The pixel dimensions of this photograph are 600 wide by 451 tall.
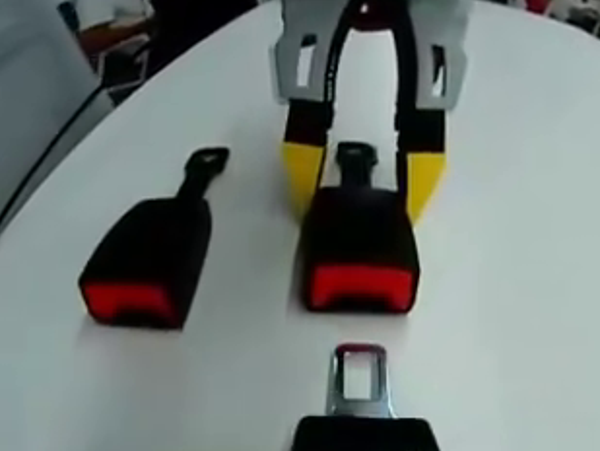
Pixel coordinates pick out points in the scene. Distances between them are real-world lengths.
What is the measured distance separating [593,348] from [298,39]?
0.217m

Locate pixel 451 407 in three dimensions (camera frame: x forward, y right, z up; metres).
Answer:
(0.149, 0.062, -0.073)

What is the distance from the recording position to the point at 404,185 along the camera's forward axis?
0.703ft

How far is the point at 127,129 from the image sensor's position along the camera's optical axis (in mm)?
364

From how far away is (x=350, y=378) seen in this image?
0.160 metres

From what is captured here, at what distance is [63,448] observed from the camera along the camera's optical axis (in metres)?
0.137

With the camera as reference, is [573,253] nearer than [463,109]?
Yes

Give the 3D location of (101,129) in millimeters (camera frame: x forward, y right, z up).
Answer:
(374, -198, 103)

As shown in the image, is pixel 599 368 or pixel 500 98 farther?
pixel 500 98

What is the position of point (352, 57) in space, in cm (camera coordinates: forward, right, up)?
(49.9, 6.1, 21.9)

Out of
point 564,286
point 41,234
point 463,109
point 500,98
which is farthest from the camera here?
point 500,98

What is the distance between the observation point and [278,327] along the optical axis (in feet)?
0.602

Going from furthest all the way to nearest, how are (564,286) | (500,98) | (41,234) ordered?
(500,98) → (41,234) → (564,286)

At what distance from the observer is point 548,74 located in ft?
1.771

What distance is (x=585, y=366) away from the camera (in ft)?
0.518

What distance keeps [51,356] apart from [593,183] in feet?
1.326

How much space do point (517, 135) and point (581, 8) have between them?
500.3cm

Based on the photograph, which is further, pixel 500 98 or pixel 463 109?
pixel 500 98

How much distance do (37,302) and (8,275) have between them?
0.152 feet

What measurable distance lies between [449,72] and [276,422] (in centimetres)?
18.6

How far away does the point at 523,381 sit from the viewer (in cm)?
15.5

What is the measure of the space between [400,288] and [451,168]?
15.1cm

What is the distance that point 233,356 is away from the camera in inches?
6.76
